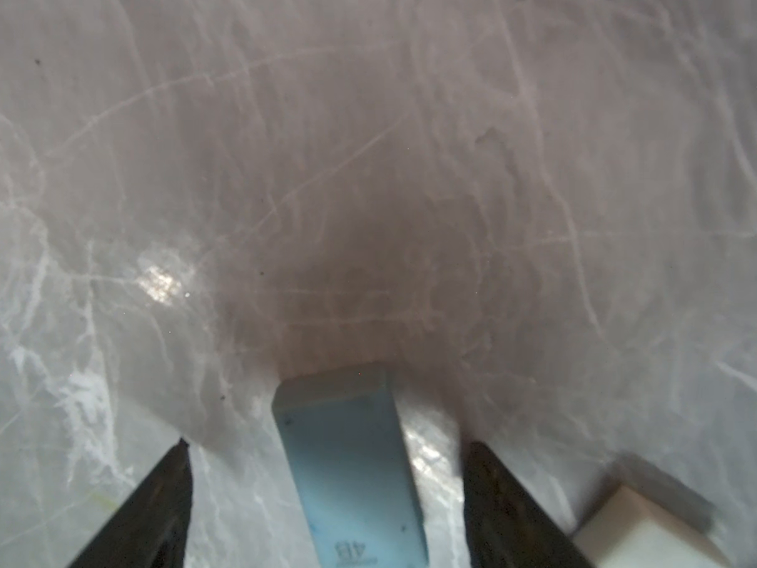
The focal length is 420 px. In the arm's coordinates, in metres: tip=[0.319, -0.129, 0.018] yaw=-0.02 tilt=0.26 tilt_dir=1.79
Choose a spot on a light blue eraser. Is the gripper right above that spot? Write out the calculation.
Light blue eraser: at (351, 471)
Spot straight below the gripper: (331, 467)
Offset right in the picture ≈ 0.005 m
Offset up in the picture ≈ 0.003 m
Picture right, in the arm's axes = (cos(yaw), sin(yaw)) = (cos(-0.02), sin(-0.02)) = (1.000, -0.020)
Picture up, in the arm's axes = (-sin(yaw), cos(yaw)) = (0.020, 1.000)
Move = offset right × picture right + offset up × picture up = 0.005 × (1.000, -0.020) + 0.003 × (0.020, 1.000) = (0.005, 0.003) m
New position = tip + move = (0.319, -0.129) + (0.005, 0.003) = (0.324, -0.126) m
Distance to move = √(0.005² + 0.003²) = 0.006 m
Lined up (within 0.02 m)? 0.006 < 0.02, so yes
